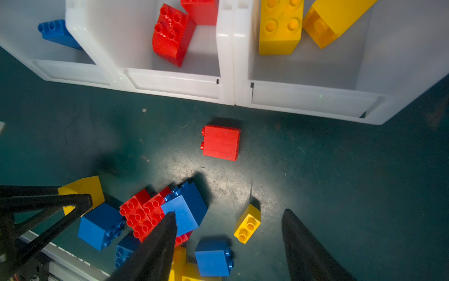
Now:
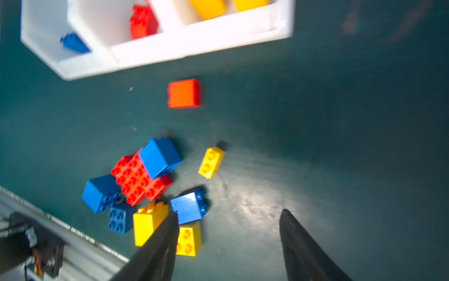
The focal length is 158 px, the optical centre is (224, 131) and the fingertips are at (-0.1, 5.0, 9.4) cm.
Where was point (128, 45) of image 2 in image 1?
[157, 77]
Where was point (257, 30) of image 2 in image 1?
[343, 112]
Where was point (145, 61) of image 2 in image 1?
[175, 95]
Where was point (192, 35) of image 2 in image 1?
[256, 91]
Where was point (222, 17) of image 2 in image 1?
[304, 86]
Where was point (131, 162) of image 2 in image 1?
[146, 206]
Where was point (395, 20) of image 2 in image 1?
out of view
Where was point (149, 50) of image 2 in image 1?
[187, 89]
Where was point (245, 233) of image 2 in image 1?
out of view
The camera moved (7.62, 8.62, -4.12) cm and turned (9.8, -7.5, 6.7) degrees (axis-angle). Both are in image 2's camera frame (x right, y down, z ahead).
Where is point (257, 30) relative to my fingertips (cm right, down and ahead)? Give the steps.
Match in image 1: (343, 112)
Lens distortion: small
Without the rotation = (343, 112) rotated by (-9.8, 7.5, -6.7) degrees = (375, 122)
Parallax in x = 375 - 257 = 118 px
Pixels from centre = 375 - 224 = 151 px
Depth = (focal length · move right - pixels from centre · move ahead) / parallax = (158 · 7.62 - 151 · (-4.12)) / 118 = (1203.96 - (-622.12)) / 118 = 1826.08 / 118 = 15.5 cm
Right of the camera ≈ 3.1 cm
Down from the camera ≈ -9.3 cm
From the fingertips = (right, down, depth) - fingertips = (3.1, -9.3, 15.5) - (-0.1, 5.0, 9.4) = (3.2, -14.3, 6.1) cm
Between the fingers? no
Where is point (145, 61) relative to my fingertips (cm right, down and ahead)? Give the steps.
Match in image 1: (175, 95)
Lens distortion: small
Without the rotation = (175, 95) rotated by (-9.8, 7.5, -6.7) degrees = (196, 128)
Parallax in y = 128 - 61 = 67 px
Pixels from centre = 128 - 131 = -3 px
Depth = (focal length · move down - pixels from centre · move ahead) / parallax = (158 · 8.62 - (-3) · (-4.12)) / 67 = (1361.96 - 12.36) / 67 = 1349.6 / 67 = 20.1 cm
Right of the camera ≈ -10.2 cm
Down from the camera ≈ -8.4 cm
From the fingertips = (right, down, depth) - fingertips = (-10.2, -8.4, 20.1) - (-0.1, 5.0, 9.4) = (-10.1, -13.4, 10.7) cm
Between the fingers? no
